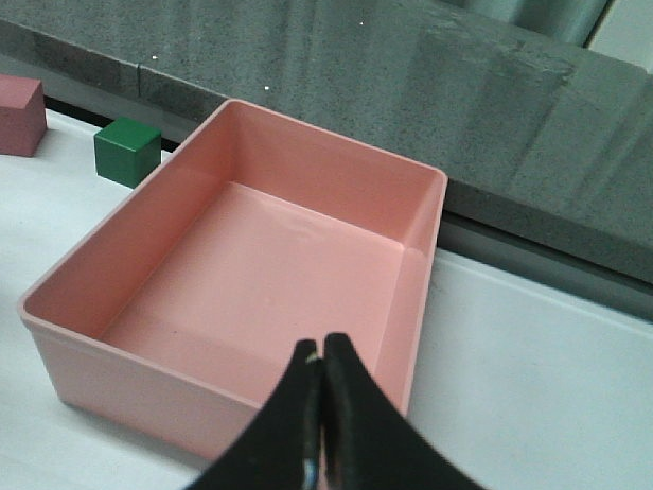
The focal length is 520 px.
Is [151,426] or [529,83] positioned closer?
[151,426]

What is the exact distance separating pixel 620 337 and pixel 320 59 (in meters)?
0.480

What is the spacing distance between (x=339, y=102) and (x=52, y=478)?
0.456 metres

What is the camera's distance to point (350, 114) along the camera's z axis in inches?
23.20

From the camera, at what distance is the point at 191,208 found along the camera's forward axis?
509 mm

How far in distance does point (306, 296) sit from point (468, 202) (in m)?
0.199

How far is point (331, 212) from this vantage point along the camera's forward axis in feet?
1.915

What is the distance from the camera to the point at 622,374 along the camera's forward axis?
1.718 feet

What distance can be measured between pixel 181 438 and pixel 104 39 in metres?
0.445

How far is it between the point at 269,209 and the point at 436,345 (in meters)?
0.226

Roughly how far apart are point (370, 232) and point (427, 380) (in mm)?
183

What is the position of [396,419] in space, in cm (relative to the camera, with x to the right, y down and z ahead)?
(1.1, 2.6, 8.1)

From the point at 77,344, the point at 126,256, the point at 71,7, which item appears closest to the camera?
the point at 77,344

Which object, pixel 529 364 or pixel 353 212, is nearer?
pixel 529 364

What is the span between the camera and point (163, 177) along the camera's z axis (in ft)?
1.422

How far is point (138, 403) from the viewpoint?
1.104 ft

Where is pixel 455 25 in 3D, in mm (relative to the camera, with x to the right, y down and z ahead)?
(224, -381, 911)

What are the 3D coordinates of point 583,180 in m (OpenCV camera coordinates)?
(0.292, -0.073, 0.602)

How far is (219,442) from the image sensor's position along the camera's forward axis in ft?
1.115

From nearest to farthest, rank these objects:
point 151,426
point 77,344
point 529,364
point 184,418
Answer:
point 77,344 → point 184,418 → point 151,426 → point 529,364

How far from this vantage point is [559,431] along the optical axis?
1.500 feet

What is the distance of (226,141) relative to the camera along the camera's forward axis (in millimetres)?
544

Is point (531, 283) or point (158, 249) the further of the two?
point (531, 283)
